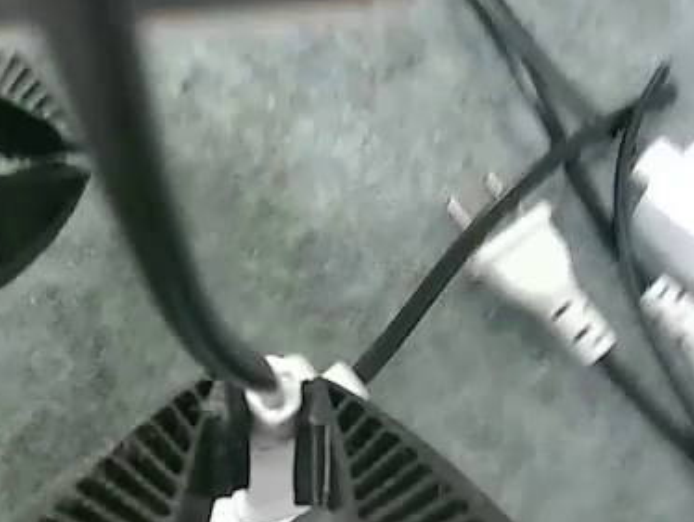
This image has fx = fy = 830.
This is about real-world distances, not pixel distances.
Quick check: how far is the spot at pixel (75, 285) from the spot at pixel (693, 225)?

~15.6 cm

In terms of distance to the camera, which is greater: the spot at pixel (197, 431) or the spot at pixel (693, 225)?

the spot at pixel (693, 225)

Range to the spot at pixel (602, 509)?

~20.9 cm

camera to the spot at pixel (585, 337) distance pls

~21.1 cm

